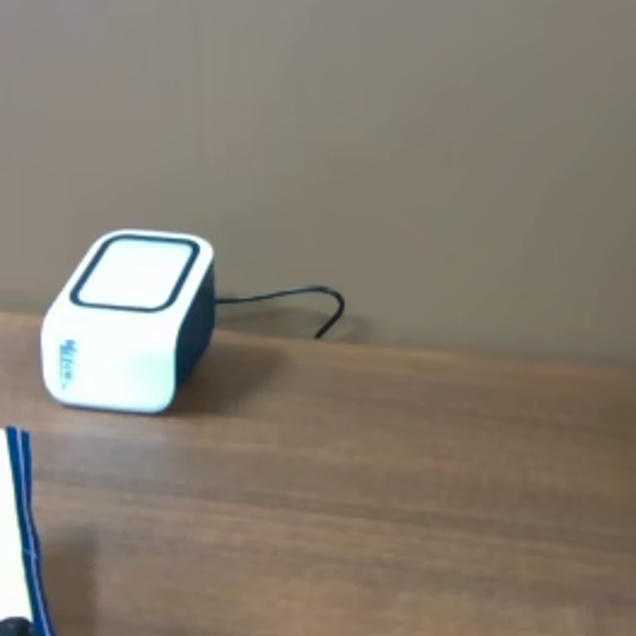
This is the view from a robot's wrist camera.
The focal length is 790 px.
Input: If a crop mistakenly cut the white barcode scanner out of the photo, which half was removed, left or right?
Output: left
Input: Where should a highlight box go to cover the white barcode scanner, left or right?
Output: left
